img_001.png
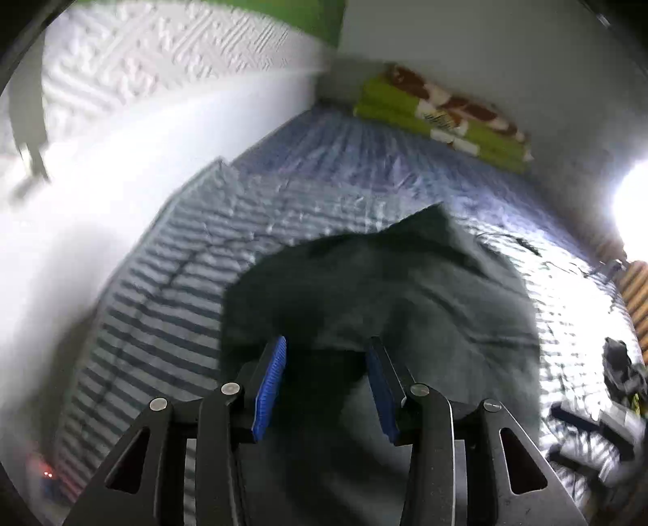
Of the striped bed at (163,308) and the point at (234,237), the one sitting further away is the point at (234,237).
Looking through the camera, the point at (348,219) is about 48 cm away.
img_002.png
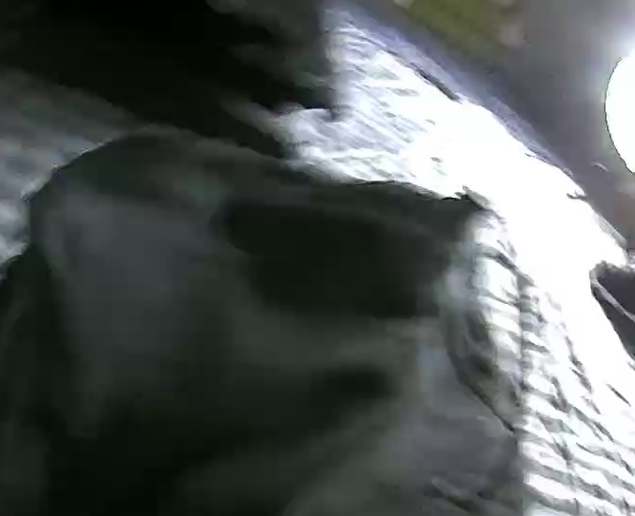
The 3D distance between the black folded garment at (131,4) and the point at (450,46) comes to 138 cm.
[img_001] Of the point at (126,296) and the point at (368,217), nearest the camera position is the point at (126,296).
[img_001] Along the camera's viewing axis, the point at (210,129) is 45 cm out.
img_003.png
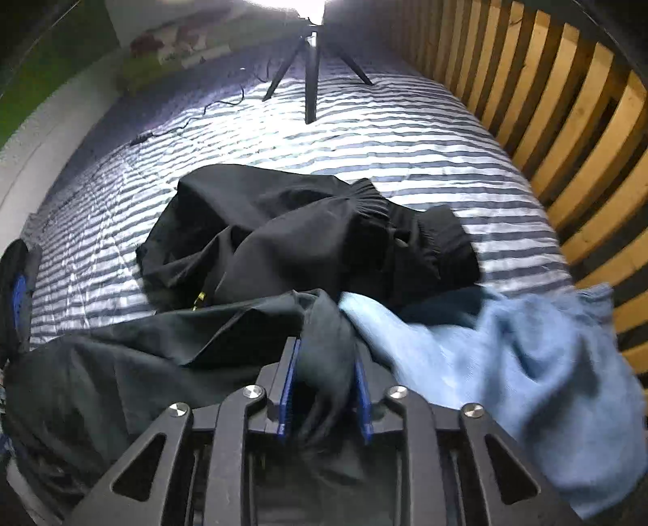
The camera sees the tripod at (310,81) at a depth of 26 cm.
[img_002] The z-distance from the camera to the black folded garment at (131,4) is 29 cm.
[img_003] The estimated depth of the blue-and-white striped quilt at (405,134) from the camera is 26 cm.
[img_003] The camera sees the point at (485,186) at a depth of 23 cm.
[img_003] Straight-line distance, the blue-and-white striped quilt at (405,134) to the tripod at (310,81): 15 cm.
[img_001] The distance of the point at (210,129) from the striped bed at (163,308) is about 40 cm.
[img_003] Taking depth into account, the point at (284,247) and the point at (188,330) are 7 cm apart.
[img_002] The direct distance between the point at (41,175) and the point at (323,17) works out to 22 cm.
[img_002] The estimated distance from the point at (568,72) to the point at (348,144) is 139 cm.
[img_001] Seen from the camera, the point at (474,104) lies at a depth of 81 cm.
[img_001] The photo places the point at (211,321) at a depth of 28 cm.
